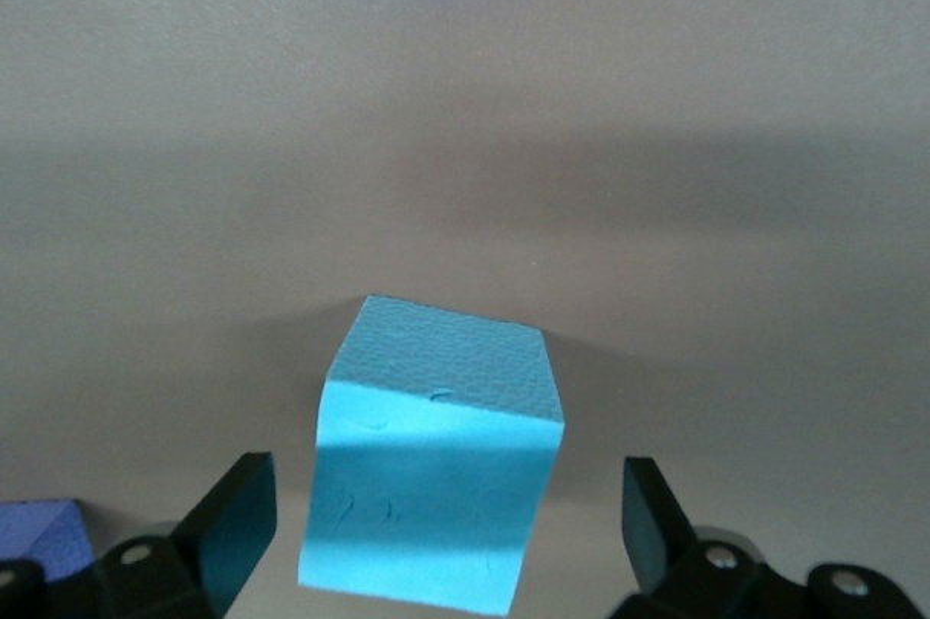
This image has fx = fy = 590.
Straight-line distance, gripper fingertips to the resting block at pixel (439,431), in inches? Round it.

1

